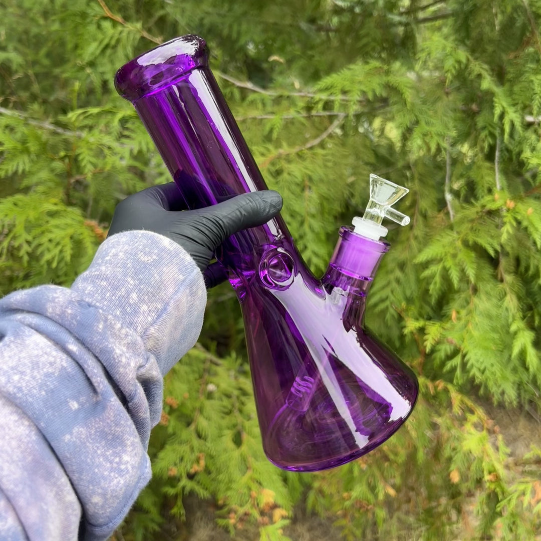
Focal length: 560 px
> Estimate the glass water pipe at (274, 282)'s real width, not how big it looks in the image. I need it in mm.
113 mm
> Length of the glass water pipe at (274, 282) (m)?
0.281 m
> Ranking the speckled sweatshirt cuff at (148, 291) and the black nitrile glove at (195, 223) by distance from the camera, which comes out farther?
the black nitrile glove
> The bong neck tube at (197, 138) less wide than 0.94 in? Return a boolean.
false
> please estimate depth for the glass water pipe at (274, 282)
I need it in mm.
353 mm
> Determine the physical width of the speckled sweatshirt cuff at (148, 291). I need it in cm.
7.0 cm
